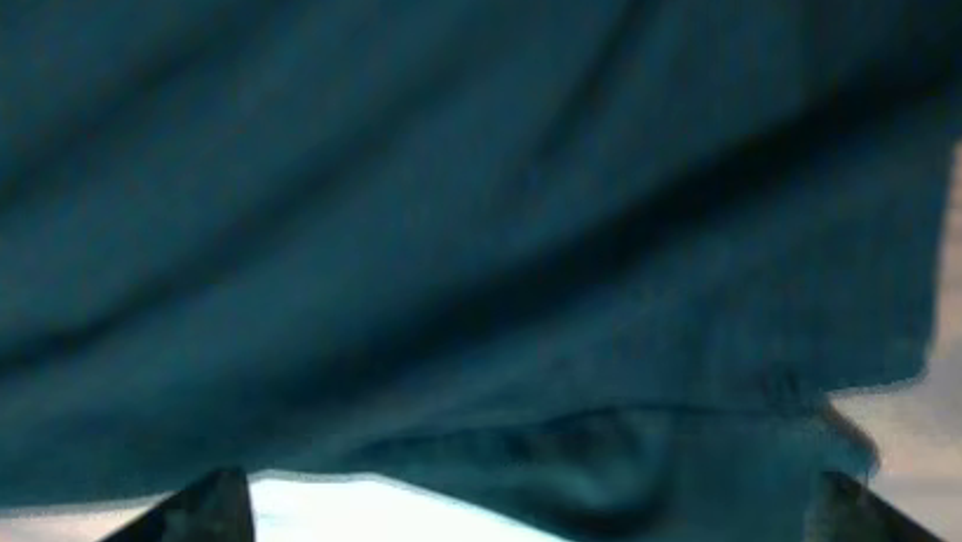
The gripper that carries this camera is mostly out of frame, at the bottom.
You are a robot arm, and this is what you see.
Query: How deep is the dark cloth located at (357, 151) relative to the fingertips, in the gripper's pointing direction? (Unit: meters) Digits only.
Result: 0.126
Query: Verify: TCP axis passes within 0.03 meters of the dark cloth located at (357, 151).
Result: No
